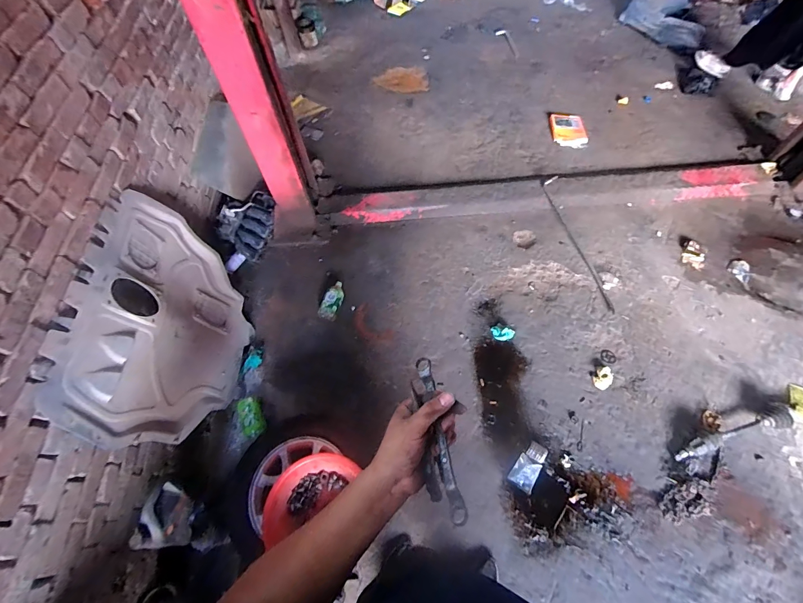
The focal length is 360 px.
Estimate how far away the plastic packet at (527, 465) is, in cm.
148.3
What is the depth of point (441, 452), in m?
0.470
